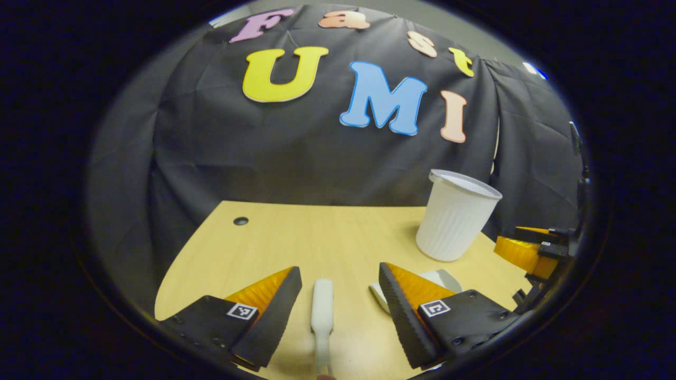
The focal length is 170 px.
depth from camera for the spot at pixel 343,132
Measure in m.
It's about 0.494 m away.

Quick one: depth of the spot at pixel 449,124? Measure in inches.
It's 19.5 in away.

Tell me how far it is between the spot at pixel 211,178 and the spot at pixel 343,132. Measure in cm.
Just about 50.3 cm.

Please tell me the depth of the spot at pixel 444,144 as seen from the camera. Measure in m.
Roughly 0.548 m from the viewpoint.

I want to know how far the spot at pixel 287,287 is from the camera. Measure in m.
It's roughly 0.098 m from the lens.

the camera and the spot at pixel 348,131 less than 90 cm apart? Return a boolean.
true

